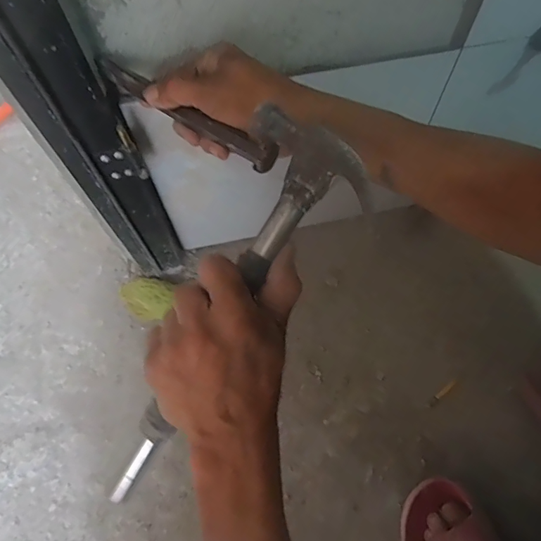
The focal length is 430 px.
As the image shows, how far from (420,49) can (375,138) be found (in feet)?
0.627

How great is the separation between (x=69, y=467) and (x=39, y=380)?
0.124 metres

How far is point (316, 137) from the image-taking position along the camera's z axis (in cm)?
25.6

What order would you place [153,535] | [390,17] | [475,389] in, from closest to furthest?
[390,17], [153,535], [475,389]

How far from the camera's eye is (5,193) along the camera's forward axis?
721 millimetres

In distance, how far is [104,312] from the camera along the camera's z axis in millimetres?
633

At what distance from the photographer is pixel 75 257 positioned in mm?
671

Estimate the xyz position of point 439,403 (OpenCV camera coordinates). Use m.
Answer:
(0.228, 0.179, 0.573)

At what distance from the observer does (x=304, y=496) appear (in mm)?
528

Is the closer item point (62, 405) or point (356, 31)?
point (356, 31)

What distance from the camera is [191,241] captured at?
0.642 m

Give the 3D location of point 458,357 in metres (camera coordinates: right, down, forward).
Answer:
(0.268, 0.124, 0.603)

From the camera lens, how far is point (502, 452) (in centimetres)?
53.1

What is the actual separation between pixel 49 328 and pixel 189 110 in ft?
1.475

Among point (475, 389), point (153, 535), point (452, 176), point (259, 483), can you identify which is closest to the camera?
point (259, 483)

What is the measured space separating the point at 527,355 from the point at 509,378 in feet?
0.137

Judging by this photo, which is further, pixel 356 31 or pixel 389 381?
pixel 389 381

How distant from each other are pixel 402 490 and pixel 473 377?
0.180 metres

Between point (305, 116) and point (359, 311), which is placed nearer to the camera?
point (305, 116)

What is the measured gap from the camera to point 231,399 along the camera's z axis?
25.0 centimetres

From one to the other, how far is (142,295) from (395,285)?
37.6 centimetres

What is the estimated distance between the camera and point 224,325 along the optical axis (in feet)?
0.794

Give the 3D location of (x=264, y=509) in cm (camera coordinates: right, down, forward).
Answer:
(-0.3, 13.7, 24.9)
